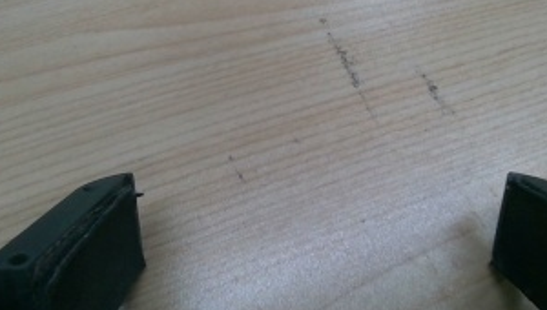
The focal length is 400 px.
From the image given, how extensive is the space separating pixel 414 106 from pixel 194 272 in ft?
0.257

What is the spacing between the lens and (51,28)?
135 mm

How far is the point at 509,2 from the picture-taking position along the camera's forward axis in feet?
0.448

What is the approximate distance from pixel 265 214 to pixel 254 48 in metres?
0.056

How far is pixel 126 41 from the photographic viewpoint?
0.132 metres

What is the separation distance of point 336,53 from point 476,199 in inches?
2.37

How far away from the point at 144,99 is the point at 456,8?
108 millimetres

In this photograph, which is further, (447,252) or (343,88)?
(343,88)

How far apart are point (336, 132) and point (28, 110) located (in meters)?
0.093

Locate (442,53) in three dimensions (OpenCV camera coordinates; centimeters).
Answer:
(5.4, -3.2, 12.7)

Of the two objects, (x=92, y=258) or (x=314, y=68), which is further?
(x=314, y=68)

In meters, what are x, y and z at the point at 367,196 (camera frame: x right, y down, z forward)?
(0.025, 0.011, 0.105)

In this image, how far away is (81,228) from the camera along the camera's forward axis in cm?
6.6

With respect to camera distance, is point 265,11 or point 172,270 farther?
point 265,11

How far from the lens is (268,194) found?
0.348 feet

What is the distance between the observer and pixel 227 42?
13.0 cm

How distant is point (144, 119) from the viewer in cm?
11.8

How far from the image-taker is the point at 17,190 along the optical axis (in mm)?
108

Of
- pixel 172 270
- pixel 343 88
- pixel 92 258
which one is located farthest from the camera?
pixel 343 88

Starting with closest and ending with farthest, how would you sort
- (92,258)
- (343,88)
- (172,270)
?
(92,258), (172,270), (343,88)

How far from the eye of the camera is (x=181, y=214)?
0.341ft

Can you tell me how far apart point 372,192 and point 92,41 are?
0.102 metres

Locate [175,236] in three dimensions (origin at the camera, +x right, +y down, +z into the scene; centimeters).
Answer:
(-2.5, 2.1, 10.1)
